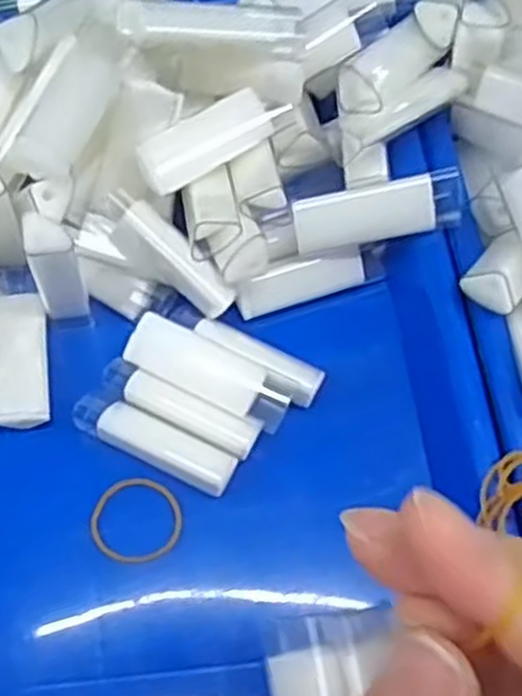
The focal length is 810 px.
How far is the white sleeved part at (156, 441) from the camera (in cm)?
32.7
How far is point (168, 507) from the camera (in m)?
0.319
